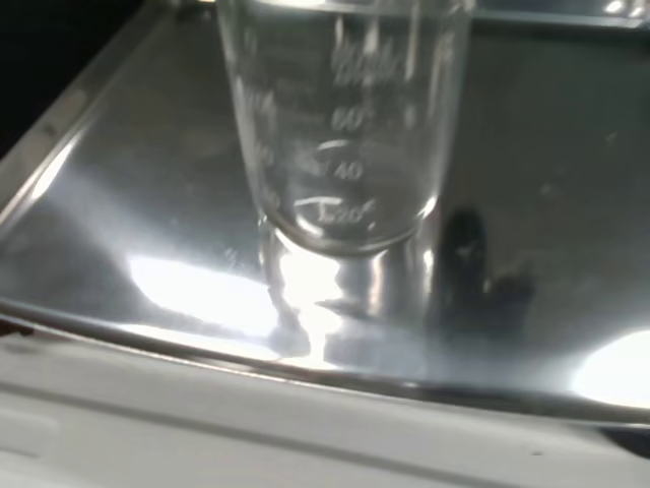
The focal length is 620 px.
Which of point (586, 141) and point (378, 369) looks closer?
point (378, 369)

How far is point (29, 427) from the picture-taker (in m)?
0.138

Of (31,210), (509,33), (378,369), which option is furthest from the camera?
(509,33)

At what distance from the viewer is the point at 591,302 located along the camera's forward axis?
14.1 centimetres

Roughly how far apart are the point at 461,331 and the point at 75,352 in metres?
0.092

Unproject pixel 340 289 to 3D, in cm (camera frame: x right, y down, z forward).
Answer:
(0.3, 1.1, 14.9)

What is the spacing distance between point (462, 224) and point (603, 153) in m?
0.049

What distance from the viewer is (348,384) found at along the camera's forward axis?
0.434ft

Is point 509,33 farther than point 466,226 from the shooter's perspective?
Yes

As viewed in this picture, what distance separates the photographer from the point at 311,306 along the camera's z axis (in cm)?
14.6

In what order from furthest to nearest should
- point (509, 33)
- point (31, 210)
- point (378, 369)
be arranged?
point (509, 33) → point (31, 210) → point (378, 369)

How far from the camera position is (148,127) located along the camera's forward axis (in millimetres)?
194

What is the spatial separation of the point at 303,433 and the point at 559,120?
0.119 meters

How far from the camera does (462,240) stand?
0.514ft

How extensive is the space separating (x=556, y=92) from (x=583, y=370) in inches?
3.98

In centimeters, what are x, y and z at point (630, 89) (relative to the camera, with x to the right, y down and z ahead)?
(9.4, -4.8, 19.4)

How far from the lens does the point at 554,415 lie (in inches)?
4.91

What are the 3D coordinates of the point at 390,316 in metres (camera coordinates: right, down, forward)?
(0.014, 0.017, 0.143)

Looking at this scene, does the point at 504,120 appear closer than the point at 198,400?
No

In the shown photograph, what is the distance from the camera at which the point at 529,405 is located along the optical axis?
126 mm

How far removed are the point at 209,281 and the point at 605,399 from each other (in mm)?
91

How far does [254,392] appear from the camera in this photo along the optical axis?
0.466ft
